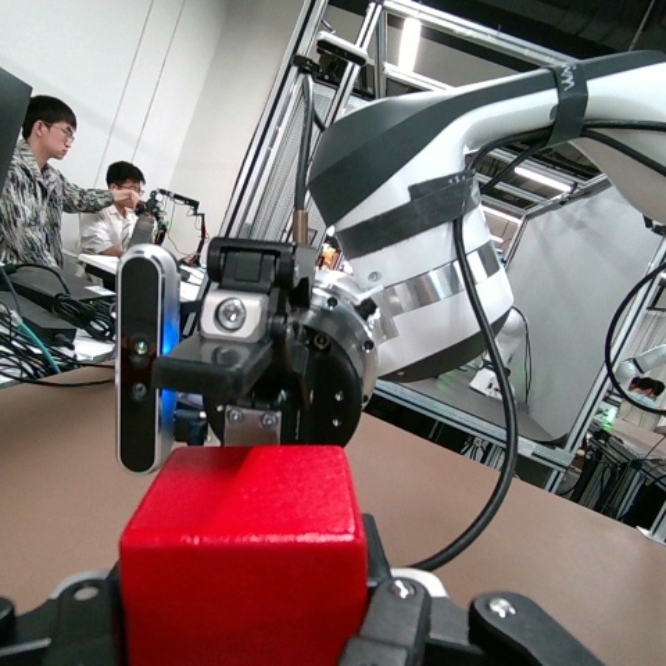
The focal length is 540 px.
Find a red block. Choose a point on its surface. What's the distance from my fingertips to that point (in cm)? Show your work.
Where the fingertips would meet: at (257, 542), depth ≈ 16.4 cm
Red block: at (246, 548), depth ≈ 10.1 cm
Ahead = object depth - fingertip depth = 10.1 - 16.4 = -6.3 cm
Right of the fingertips ≈ 0.2 cm
Down from the fingertips ≈ -2.3 cm
Total distance = sqrt(ahead^2 + right^2 + down^2) = sqrt((-6.3)^2 + 0.2^2 + (-2.3)^2) = 6.7 cm
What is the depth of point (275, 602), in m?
0.103
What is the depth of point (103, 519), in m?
0.520
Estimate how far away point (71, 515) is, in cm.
50.8
